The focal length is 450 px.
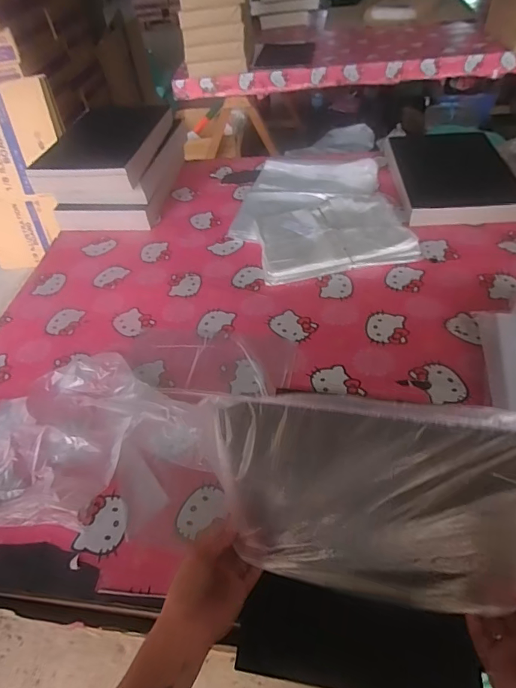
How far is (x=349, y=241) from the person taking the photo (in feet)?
3.305

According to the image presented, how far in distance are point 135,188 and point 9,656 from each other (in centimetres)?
140.2

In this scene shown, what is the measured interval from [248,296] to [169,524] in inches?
19.28

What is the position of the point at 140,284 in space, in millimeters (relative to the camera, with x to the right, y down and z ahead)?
(-271, -137, 1010)

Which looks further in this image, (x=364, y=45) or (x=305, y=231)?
(x=364, y=45)

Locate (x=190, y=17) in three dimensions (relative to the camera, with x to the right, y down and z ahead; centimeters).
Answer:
(-31.6, -151.7, 202.8)

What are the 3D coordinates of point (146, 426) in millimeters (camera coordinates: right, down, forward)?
(-173, 128, 689)

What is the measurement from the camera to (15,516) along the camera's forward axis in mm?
616

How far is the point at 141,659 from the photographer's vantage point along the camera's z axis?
0.412 meters

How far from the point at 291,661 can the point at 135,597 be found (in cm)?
20.2

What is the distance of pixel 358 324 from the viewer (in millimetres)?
863

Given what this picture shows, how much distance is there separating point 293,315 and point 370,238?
0.936 feet

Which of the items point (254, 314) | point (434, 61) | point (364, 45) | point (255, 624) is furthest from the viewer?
point (364, 45)

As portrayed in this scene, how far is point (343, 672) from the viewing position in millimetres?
520

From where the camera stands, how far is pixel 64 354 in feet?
2.846

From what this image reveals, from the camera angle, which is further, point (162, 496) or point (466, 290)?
point (466, 290)

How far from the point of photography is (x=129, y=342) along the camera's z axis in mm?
874

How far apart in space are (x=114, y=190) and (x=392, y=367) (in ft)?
2.749

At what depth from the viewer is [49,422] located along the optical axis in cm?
70.2

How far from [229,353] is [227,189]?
0.652 m

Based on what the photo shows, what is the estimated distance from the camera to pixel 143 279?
1.027 m

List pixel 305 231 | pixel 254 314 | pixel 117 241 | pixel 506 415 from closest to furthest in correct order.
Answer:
pixel 506 415 → pixel 254 314 → pixel 305 231 → pixel 117 241

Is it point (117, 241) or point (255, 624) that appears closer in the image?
point (255, 624)
